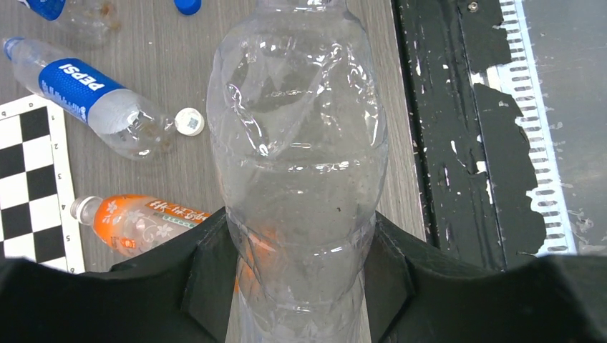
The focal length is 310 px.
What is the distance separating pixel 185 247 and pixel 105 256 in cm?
32.4

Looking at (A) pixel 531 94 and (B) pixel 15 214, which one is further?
(B) pixel 15 214

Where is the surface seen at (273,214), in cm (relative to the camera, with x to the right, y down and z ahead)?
(-0.8, 1.2, 8.6)

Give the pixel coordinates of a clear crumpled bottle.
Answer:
[296, 158]

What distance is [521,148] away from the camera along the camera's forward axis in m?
0.312

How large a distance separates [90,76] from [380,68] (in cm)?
30.8

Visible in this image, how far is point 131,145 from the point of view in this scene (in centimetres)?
30.1

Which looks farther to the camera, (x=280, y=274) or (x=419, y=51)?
(x=419, y=51)

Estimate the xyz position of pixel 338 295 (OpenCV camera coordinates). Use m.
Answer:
(0.012, 0.041, 0.103)

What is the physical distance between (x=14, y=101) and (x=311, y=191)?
0.477 meters

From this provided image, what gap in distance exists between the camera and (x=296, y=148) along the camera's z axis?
3.06 inches

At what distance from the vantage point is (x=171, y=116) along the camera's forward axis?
0.341 meters

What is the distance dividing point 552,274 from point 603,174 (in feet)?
1.238

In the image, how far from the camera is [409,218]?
0.319m

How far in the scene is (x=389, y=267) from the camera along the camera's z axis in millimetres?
89

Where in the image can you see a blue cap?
(187, 6)

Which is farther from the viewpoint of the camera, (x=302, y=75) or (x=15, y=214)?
(x=15, y=214)

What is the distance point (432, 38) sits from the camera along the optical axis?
0.339m

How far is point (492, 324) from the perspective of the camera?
0.155 feet
